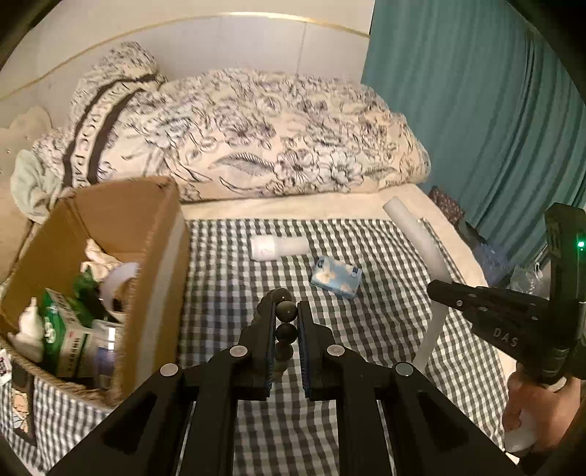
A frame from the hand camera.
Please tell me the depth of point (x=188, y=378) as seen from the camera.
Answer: Its depth is about 6.7 centimeters.
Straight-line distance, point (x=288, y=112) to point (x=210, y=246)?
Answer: Approximately 41.0 centimeters.
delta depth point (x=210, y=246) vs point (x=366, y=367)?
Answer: By about 31.5 centimeters.
